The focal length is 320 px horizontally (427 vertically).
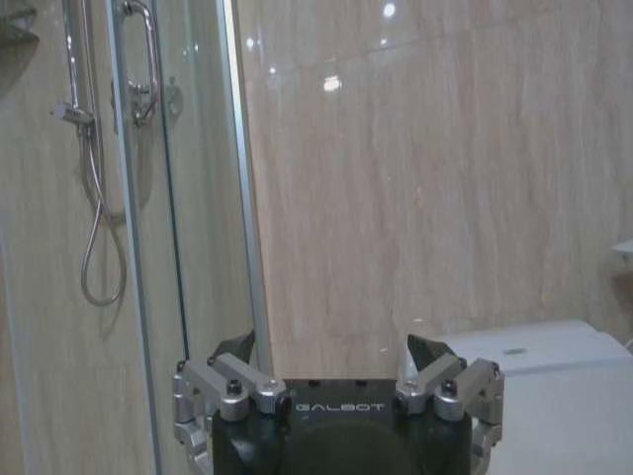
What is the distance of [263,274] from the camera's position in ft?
2.926

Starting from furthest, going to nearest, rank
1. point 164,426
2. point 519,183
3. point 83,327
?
point 83,327 > point 519,183 > point 164,426

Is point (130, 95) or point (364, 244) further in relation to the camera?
point (364, 244)

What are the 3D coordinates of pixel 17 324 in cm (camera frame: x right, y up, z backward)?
(-93.7, -19.6, -102.2)

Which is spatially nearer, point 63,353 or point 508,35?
point 508,35

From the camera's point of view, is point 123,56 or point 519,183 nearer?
point 123,56

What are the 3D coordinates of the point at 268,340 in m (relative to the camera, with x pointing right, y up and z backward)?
(-0.127, -0.204, -0.879)

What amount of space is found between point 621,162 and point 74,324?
5.049ft

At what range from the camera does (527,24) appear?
0.830 metres

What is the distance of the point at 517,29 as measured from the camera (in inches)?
32.84

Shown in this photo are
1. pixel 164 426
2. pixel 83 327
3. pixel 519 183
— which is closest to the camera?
pixel 164 426

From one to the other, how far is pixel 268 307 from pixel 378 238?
331mm

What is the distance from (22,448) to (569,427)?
1.436 metres

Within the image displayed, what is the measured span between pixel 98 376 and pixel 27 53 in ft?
2.563

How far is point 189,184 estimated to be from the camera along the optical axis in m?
0.611

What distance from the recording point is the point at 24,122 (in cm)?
101.2

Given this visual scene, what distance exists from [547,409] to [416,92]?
631mm

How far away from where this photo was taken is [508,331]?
716mm

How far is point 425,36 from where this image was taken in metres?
0.866

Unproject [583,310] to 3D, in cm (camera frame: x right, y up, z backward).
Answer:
(66.0, -12.7, -77.6)

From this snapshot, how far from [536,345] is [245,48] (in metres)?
0.899

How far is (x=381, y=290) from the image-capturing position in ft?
2.804

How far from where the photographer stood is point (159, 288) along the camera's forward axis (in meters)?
0.494
